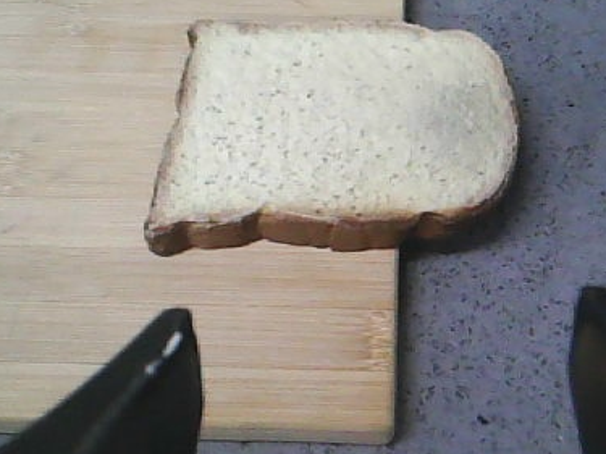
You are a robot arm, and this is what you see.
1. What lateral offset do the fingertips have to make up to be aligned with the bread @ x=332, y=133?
Maybe 0.022 metres to the left.
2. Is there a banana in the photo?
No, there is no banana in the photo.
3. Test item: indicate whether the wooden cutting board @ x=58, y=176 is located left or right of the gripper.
Left.
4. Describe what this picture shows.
A slice of bread lies partly on a light wooden board and partly over a speckled grayish-purple surface, with dark gripper parts at the lower edges.
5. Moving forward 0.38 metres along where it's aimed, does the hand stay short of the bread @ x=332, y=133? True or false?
False.
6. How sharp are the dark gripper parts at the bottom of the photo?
They look blurry and out of focus.
